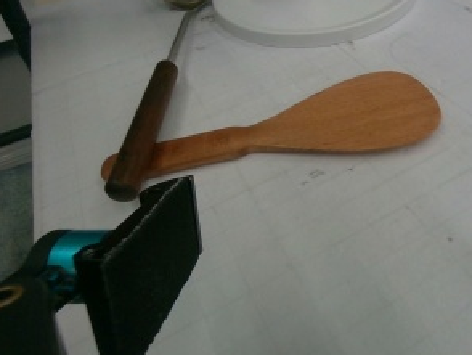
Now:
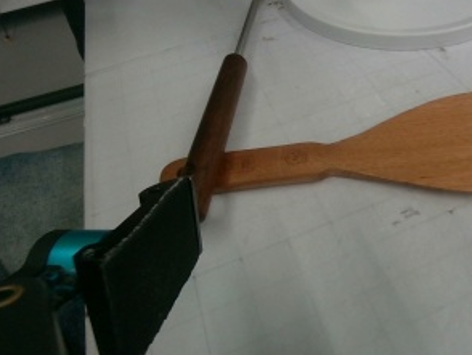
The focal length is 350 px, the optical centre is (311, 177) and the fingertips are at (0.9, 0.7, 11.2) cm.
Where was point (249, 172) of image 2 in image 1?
[179, 156]
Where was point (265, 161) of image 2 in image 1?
[193, 145]
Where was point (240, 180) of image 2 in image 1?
[170, 163]
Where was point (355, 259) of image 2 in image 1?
[269, 214]
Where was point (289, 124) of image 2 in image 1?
[217, 115]
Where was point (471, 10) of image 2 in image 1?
[374, 8]
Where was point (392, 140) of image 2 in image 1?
[302, 118]
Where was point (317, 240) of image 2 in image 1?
[237, 204]
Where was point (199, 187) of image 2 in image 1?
[131, 168]
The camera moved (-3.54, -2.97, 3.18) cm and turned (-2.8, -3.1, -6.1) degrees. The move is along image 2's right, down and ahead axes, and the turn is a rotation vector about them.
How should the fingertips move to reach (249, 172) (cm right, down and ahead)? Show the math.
Same point in image 1: (179, 156)
Lens distortion: small
With the camera's turn undone = (179, 156) rotated by (2.8, 3.1, 6.1) degrees = (203, 127)
Parallax in x = 203 - 249 = -46 px
Pixels from centre = 203 - 311 = -108 px
Depth = (focal length * move right - pixels from centre * move ahead) / parallax = (350 * (-3.54) - (-108) * 3.18) / (-46) = (-1239 - (-343.44)) / (-46) = -895.56 / (-46) = 19.5 cm
Right of the camera = (x - centre x) * depth / focal length = (249 - 311) * 19.5 / 350 = -3.5 cm
Down from the camera = (y - centre y) * depth / focal length = (172 - 177) * 19.5 / 350 = -0.3 cm
From the fingertips = (right, down, depth) - fingertips = (-3.5, -0.3, 19.5) - (0.9, 0.7, 11.2) = (-4.4, -1.0, 8.3) cm
Between the fingers? no
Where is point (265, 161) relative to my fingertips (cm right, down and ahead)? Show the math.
Same point in image 1: (193, 145)
Lens distortion: small
With the camera's turn undone = (193, 145) rotated by (2.8, 3.1, 6.1) degrees = (218, 117)
Parallax in x = 218 - 265 = -47 px
Pixels from centre = 218 - 311 = -93 px
Depth = (focal length * move right - pixels from centre * move ahead) / parallax = (350 * (-3.54) - (-93) * 3.18) / (-47) = (-1239 - (-295.74)) / (-47) = -943.26 / (-47) = 20.1 cm
Right of the camera = (x - centre x) * depth / focal length = (265 - 311) * 20.1 / 350 = -2.6 cm
Down from the camera = (y - centre y) * depth / focal length = (161 - 177) * 20.1 / 350 = -0.9 cm
From the fingertips = (right, down, depth) - fingertips = (-2.6, -0.9, 20.1) - (0.9, 0.7, 11.2) = (-3.5, -1.6, 8.9) cm
Between the fingers? no
